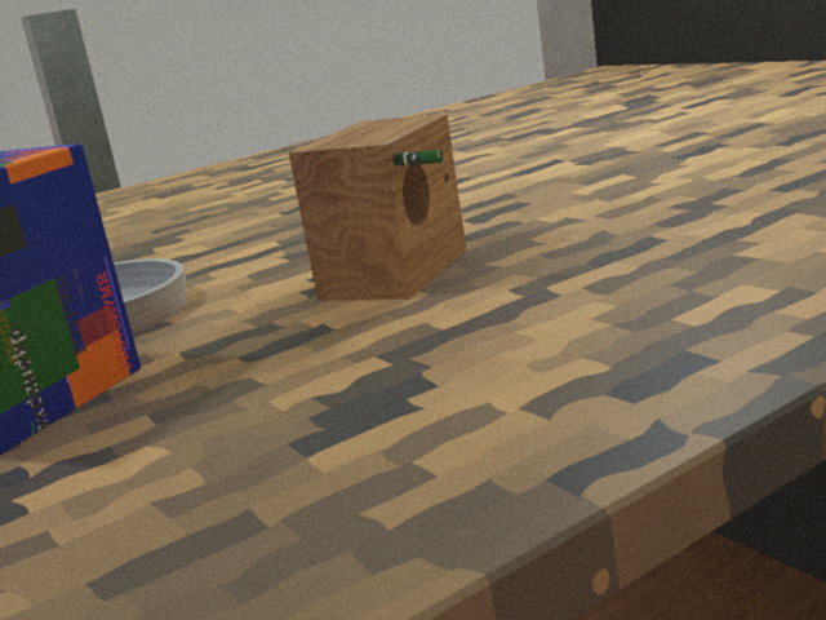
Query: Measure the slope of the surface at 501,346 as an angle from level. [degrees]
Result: 0°
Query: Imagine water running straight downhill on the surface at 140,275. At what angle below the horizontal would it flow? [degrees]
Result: 83°
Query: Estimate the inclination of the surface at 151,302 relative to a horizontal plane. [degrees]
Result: 86°
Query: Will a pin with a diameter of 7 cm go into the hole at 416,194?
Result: no
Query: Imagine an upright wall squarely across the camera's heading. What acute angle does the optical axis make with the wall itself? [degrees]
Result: 71°
